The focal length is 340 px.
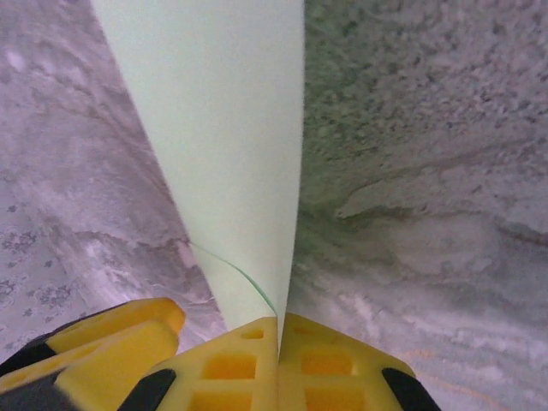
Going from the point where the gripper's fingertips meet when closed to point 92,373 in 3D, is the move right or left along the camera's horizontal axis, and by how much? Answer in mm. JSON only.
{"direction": "left", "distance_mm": 62}

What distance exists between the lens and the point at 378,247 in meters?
0.089

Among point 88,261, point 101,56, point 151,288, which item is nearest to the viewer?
point 101,56

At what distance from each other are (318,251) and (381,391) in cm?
5.4

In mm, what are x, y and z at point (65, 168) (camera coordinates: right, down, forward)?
(-166, -30, 263)

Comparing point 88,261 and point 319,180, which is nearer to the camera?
point 319,180

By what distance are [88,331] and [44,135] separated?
0.591 ft

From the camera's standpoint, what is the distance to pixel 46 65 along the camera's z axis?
7.34 inches

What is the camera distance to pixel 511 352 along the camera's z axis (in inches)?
3.05

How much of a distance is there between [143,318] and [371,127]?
14.1 cm

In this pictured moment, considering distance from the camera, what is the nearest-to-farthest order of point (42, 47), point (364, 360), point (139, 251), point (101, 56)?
point (364, 360)
point (101, 56)
point (42, 47)
point (139, 251)

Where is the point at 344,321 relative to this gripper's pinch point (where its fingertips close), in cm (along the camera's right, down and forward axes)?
(2.3, 0.4, 2.1)

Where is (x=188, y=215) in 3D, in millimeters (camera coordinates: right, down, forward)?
(-40, 4, 155)

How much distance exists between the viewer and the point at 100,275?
38.0 cm

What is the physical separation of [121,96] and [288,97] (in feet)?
0.312

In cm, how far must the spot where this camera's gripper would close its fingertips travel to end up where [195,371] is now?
3.4

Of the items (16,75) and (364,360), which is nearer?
(364,360)

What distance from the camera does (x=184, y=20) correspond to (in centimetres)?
9.7

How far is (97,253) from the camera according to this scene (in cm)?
33.2

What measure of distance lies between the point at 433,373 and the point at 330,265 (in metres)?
0.043

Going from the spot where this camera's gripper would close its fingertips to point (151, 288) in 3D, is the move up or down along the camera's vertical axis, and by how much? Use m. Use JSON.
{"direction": "down", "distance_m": 0.029}

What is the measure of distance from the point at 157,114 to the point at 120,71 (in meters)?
0.026

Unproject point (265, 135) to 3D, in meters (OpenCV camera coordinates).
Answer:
(-0.003, -0.020, 0.097)

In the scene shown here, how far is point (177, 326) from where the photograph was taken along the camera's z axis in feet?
0.547

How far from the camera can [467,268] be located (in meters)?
0.075

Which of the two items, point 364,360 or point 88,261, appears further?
point 88,261

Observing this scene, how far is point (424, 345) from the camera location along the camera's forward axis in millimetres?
95
